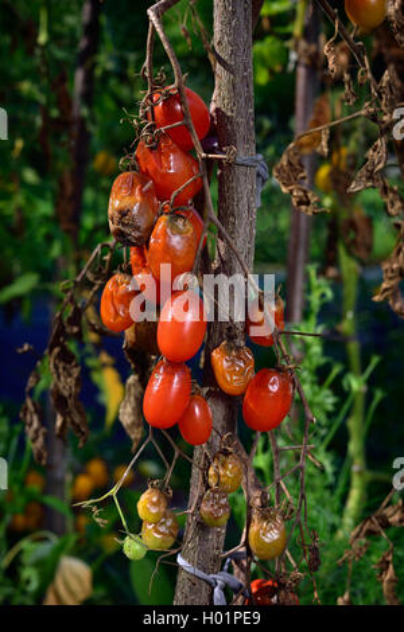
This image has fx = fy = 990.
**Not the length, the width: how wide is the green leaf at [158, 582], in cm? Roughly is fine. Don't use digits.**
Four centimetres.

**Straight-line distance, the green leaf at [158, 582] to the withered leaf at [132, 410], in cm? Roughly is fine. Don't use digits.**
Nineteen centimetres.

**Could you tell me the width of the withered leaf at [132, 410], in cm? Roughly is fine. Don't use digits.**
Two centimetres.

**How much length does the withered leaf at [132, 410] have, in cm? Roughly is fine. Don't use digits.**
Seven centimetres.

